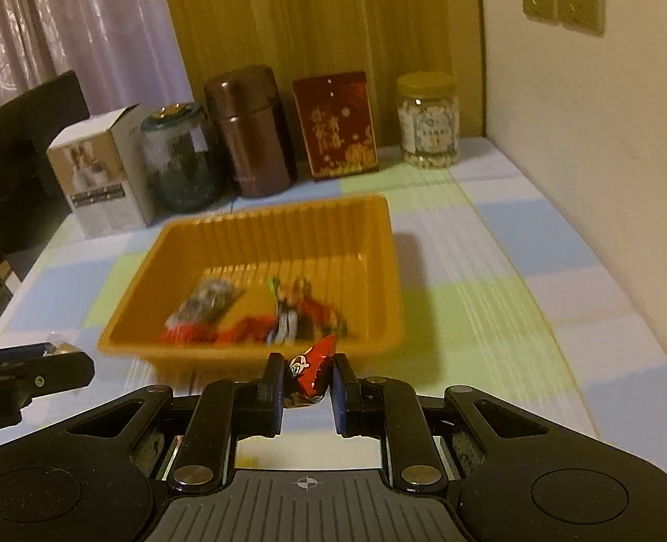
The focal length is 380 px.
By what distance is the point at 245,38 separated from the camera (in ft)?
1.714

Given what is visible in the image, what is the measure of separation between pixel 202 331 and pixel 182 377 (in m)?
0.053

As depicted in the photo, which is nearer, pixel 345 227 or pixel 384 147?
pixel 345 227

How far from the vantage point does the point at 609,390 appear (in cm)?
26.6

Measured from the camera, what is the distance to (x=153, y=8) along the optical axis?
1073 mm

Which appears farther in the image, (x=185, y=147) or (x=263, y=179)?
(x=263, y=179)

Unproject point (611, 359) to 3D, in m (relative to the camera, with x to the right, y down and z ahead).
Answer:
(0.260, 0.081, 0.287)

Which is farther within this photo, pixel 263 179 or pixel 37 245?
pixel 37 245

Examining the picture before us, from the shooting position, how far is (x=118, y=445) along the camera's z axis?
0.059m

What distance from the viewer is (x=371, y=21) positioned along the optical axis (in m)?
0.524

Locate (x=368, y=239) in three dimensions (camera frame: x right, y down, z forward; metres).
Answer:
(0.039, -0.035, 0.434)

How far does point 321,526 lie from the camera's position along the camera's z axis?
4.7cm

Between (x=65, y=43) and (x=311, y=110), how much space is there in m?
1.353

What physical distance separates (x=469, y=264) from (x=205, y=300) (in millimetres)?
290

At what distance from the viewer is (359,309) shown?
389 millimetres

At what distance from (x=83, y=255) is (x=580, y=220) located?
0.738 m

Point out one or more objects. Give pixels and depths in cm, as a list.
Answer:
- red foil-wrapped candy [308,368]: 12.8 cm

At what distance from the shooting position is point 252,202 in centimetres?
58.8
